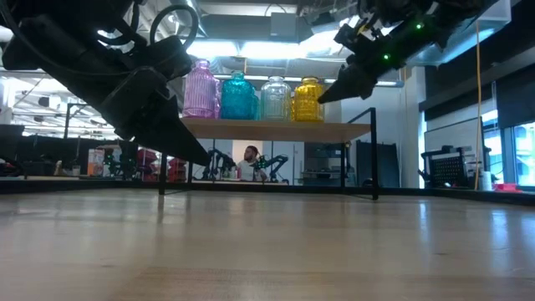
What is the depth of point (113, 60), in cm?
26.8
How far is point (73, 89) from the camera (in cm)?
25.5
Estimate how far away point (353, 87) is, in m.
0.41
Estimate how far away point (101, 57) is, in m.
0.26
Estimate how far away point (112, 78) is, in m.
0.26
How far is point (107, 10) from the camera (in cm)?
25.0
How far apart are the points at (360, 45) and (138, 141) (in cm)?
36.2
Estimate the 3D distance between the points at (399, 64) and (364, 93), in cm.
9.1
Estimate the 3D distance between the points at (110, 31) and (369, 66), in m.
0.37
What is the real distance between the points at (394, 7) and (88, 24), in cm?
41.5
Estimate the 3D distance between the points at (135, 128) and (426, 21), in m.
0.43
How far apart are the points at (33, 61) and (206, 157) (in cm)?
18.6
